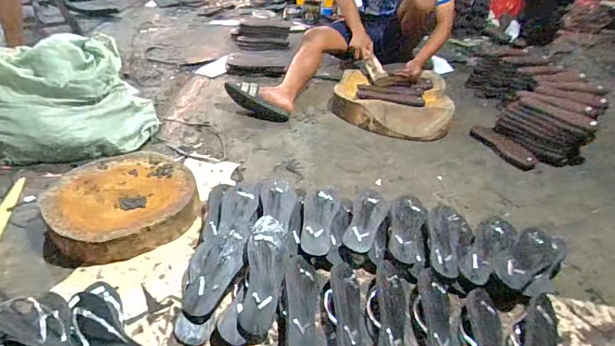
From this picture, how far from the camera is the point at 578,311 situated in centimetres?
91.0

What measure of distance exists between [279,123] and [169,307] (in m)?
0.818

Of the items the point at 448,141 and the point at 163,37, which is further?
the point at 163,37

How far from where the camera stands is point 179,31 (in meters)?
2.215

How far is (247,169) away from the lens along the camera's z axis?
1.246 meters

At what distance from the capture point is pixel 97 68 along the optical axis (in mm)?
1301

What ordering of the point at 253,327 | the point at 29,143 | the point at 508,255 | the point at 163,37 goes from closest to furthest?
the point at 253,327 < the point at 508,255 < the point at 29,143 < the point at 163,37

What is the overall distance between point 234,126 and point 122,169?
0.462m

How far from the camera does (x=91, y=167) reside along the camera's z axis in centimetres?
108.2

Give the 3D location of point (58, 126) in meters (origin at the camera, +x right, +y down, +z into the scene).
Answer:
(-0.791, -0.148, 1.255)

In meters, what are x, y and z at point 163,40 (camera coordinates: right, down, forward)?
(-0.778, -0.713, 2.129)

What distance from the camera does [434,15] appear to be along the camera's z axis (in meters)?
1.555

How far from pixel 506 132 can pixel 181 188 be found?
1.241m

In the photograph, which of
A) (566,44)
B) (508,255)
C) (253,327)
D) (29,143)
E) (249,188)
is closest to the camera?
(253,327)

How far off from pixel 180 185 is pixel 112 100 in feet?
1.821

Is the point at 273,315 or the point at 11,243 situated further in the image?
the point at 11,243

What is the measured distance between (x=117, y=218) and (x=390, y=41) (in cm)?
126.8

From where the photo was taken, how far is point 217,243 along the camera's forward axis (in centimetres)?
89.1

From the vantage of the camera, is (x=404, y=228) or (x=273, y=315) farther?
(x=404, y=228)

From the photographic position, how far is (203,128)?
1425 millimetres

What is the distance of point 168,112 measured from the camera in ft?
5.041

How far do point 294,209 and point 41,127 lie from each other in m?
0.861

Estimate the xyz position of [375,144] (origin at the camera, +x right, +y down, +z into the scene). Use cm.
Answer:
(23.8, -9.8, 138.6)
